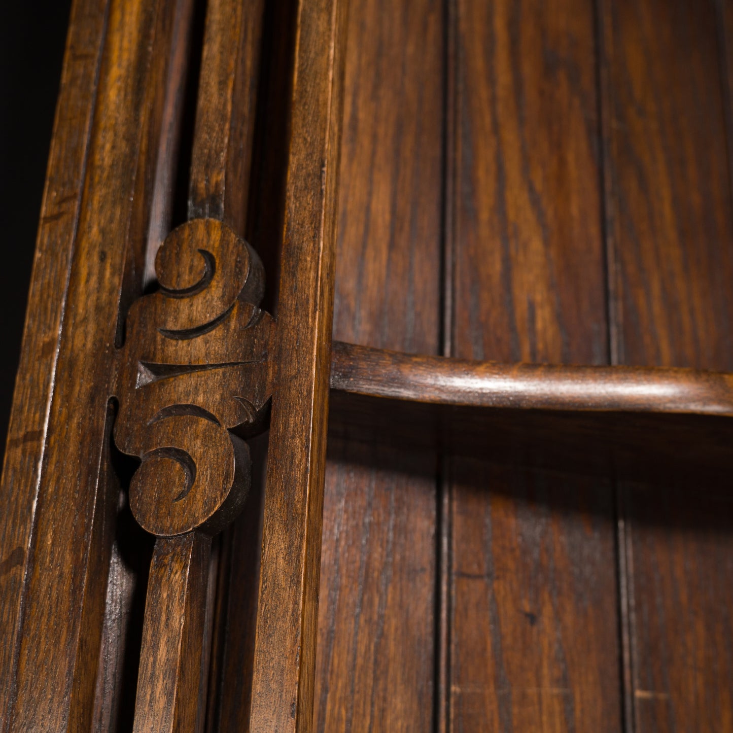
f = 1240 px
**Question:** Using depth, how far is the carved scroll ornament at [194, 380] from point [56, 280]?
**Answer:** Looks like 7.0 centimetres.

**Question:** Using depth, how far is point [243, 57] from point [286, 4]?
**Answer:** Looks like 6.4 centimetres.

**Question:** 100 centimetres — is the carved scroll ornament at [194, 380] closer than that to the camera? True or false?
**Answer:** true

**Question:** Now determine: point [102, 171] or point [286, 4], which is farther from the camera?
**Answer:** Point [286, 4] is farther.

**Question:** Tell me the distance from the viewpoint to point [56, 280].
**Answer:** Point [56, 280] sits about 47.1 centimetres away.

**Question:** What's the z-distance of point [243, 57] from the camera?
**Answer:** 50.5 centimetres.

